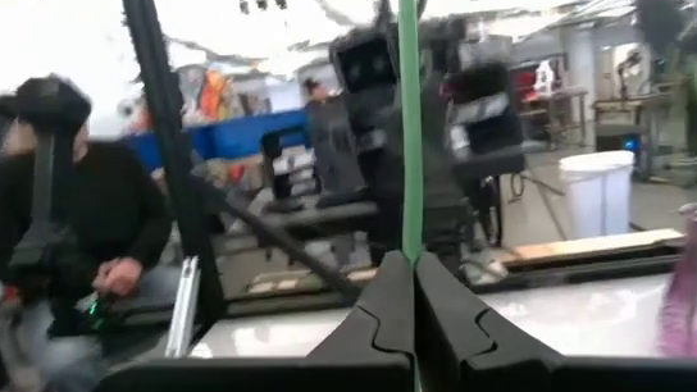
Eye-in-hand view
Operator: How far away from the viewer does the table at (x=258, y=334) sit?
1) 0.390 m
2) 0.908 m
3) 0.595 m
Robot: 3)
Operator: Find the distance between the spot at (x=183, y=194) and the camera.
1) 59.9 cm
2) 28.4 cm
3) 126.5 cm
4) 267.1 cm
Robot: 1)
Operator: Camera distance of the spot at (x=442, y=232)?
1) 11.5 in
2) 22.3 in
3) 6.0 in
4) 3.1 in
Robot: 2)
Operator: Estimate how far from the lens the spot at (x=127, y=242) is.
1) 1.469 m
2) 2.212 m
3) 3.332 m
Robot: 1)
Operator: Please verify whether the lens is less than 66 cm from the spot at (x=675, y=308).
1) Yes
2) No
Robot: 1)
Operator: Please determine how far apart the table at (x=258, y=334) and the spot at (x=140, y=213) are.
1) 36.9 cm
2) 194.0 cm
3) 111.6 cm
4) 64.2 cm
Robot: 3)
